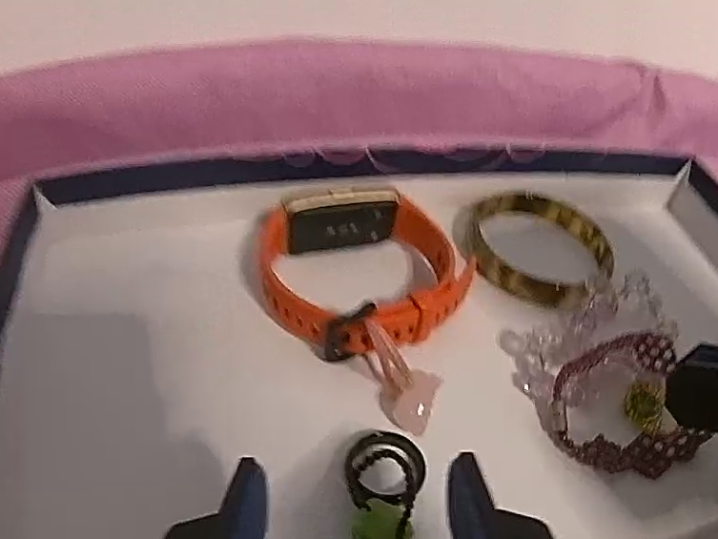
- A robot must accept the correct claim about distance to the camera. Which does it accept: the orange watch is nearer or the green bead at (373, 532) is nearer?
- The green bead is nearer
- With two side-by-side cameras at this spot, which would have the smaller pixel offset between views: the orange watch or the green bead at (373, 532)?
- The orange watch
